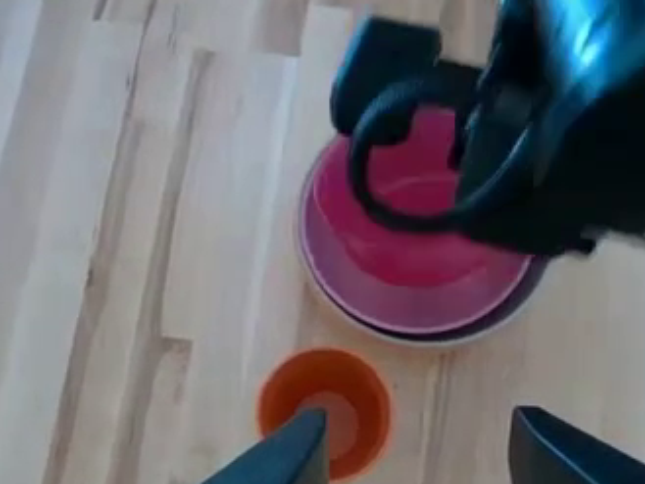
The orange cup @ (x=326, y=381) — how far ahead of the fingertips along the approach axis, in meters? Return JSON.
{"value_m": 0.268}
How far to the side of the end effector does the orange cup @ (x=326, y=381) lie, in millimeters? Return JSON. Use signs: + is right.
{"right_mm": -27}
